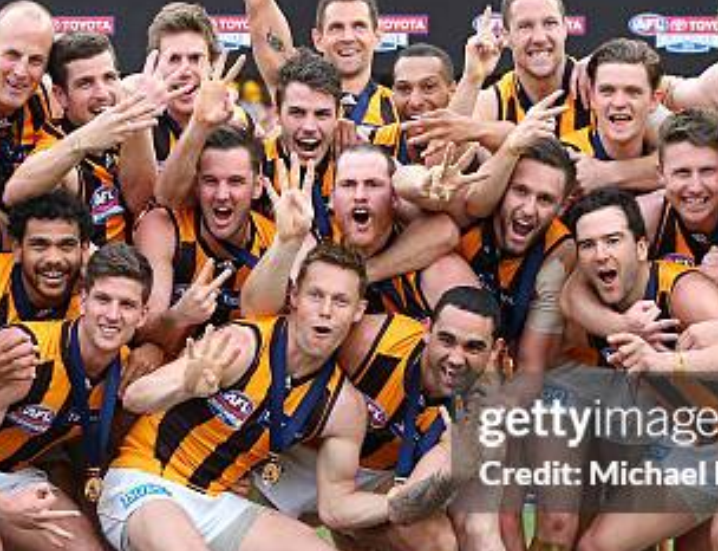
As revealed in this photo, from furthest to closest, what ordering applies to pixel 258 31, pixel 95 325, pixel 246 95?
pixel 246 95 > pixel 258 31 > pixel 95 325

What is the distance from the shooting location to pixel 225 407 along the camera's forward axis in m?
6.63

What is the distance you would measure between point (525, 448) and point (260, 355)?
0.76 metres

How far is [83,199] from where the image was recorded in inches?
280

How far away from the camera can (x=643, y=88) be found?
713 cm

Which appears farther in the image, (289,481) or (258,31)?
(258,31)

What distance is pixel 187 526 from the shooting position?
6530 millimetres

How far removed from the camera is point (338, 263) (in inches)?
255

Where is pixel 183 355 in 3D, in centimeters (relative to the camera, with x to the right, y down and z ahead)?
(-46, 21, 664)

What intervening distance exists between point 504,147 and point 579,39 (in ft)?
12.9

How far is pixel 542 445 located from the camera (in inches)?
268

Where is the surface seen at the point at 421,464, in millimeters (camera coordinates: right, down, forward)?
(161, 486, 6596)

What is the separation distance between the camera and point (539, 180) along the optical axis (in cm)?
688

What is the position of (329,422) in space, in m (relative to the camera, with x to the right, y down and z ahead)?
(-0.08, 0.38, 6.62)

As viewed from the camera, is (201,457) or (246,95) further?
(246,95)

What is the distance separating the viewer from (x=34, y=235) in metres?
6.66

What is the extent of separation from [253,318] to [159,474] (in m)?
0.48

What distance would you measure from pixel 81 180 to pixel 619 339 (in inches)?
63.8

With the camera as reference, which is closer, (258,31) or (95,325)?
(95,325)

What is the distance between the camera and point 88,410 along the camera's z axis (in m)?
6.68

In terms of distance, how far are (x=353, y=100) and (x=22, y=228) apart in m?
1.33

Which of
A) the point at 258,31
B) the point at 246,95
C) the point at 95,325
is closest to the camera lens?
the point at 95,325

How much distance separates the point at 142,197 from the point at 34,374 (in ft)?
2.57
